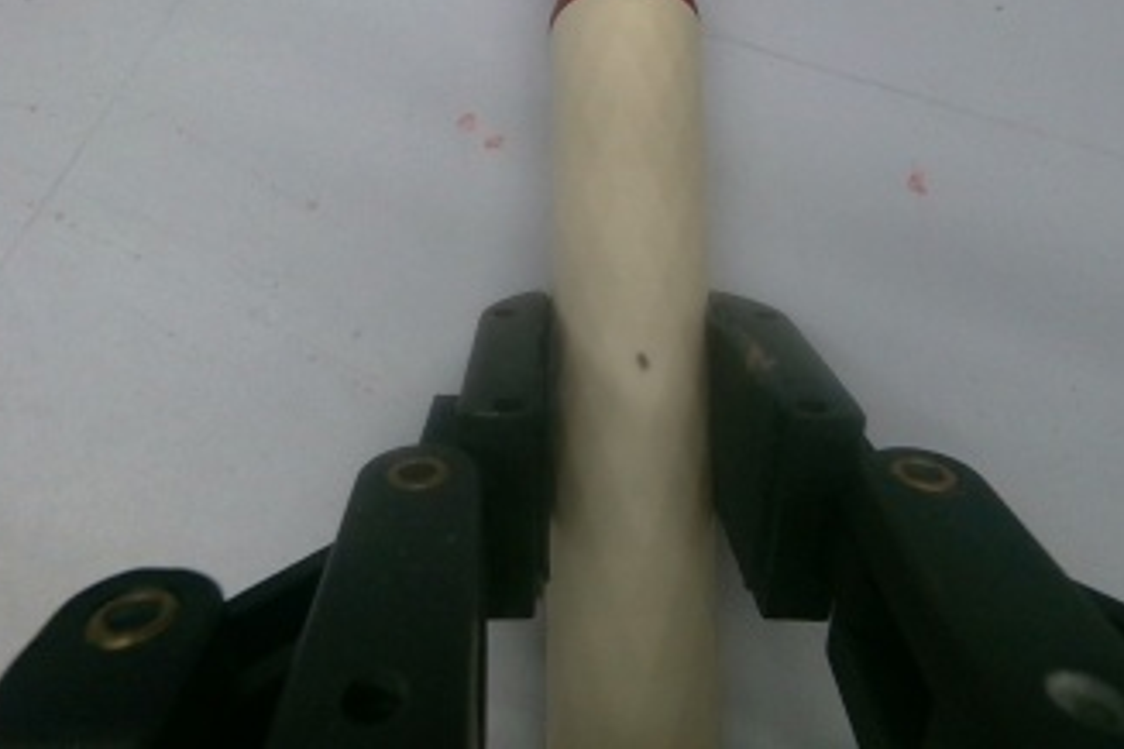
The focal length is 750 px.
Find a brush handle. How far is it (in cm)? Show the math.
Position in the image: (630, 269)
Edge pixels: (562, 336), (702, 336)
Size in pixels = 702 − 562 = 140 px
True size ≈ 1.7 cm
Distance from the camera = focal length × true size ÷ size in pixels = 750 × 1.7 ÷ 140 = 9.1 cm
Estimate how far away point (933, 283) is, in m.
0.124
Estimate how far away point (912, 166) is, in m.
0.131
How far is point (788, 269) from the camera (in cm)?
12.4
